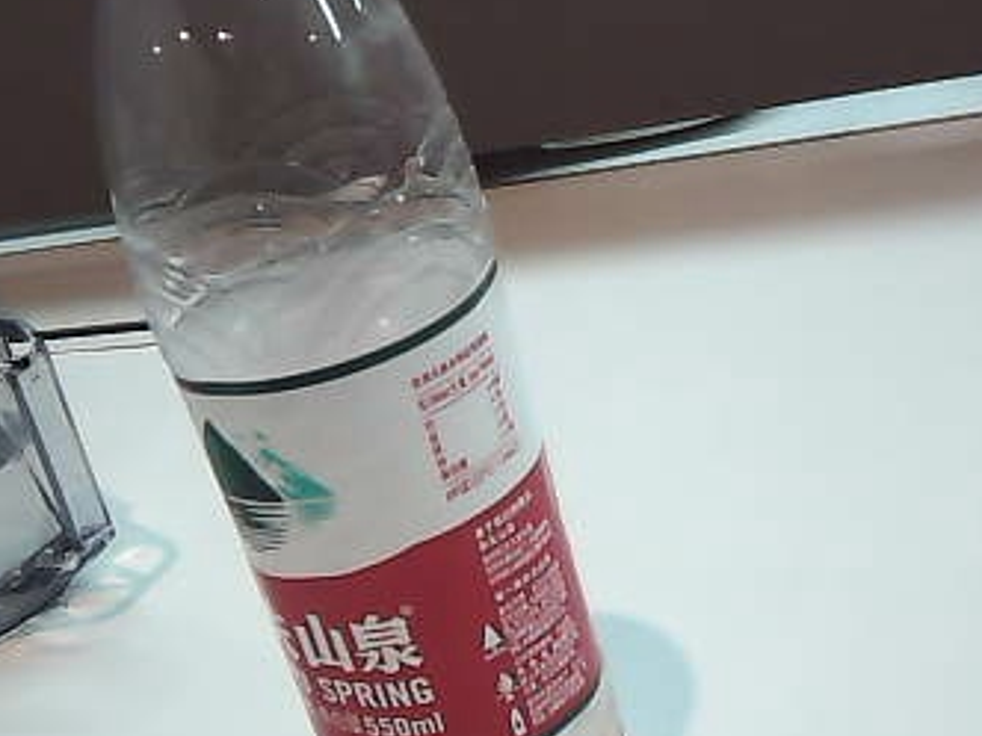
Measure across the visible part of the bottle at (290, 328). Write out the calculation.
True size ≈ 6.1 cm
Edge pixels: (169, 369), (495, 260)
Apparent size = √((495 − 169)² + (369 − 260)²) = 344 px
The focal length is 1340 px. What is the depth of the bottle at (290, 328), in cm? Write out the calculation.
Distance = focal length × true size / apparent size = 1340 × 6.1 / 344 = 23.8 cm
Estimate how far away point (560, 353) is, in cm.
50.1
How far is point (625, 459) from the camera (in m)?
0.422
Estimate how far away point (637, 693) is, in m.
0.326
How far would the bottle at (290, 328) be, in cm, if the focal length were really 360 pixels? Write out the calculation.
Distance = focal length × true size / apparent size = 360 × 6.1 / 344 = 6.4 cm
